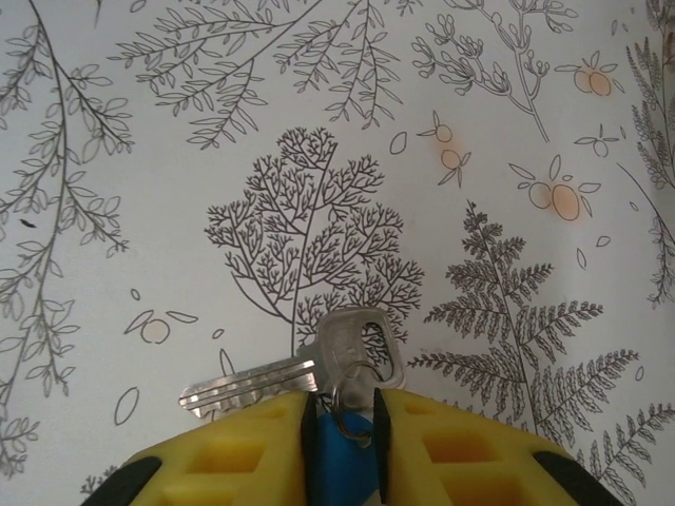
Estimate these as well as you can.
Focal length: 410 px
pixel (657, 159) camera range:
15 cm
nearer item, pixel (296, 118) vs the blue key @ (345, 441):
The blue key @ (345, 441)
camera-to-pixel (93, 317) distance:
9 cm
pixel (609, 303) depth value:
13 cm
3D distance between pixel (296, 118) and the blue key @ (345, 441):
9 cm
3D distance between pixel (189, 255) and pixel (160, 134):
3 cm
